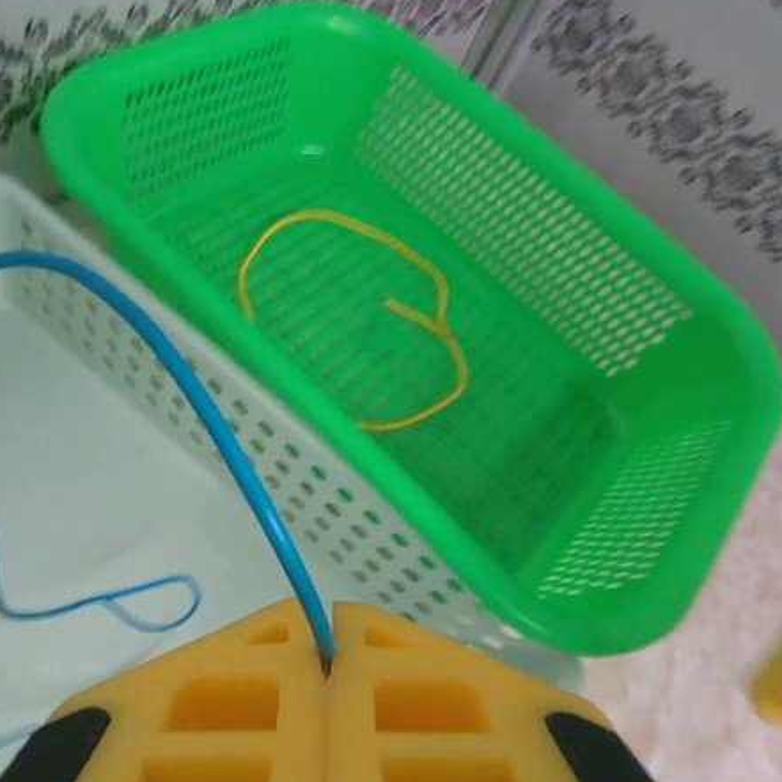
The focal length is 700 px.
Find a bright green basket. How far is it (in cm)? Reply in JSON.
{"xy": [578, 484], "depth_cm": 41.6}
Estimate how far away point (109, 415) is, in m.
0.35
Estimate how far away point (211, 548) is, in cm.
33.3
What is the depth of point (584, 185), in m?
0.42
